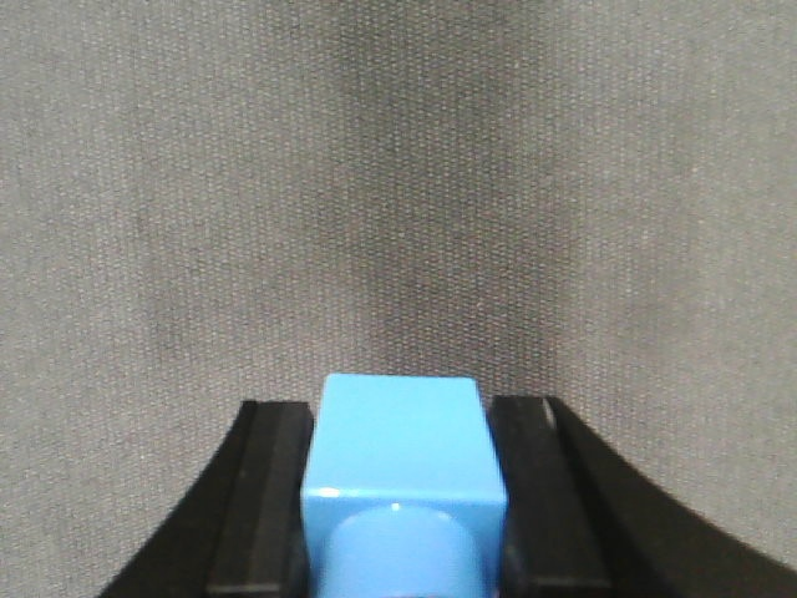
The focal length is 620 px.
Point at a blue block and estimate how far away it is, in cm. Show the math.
Pixel: (405, 495)
Edges: (303, 485), (503, 485)
Size in pixels = 503 - 303 = 200 px
Actual size ~ 2.7 cm
Distance from the camera = focal length * actual size / size in pixels = 620 * 2.7 / 200 = 8.4 cm
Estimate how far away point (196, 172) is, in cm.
19.6
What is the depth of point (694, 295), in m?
0.195
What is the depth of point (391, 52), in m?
0.189
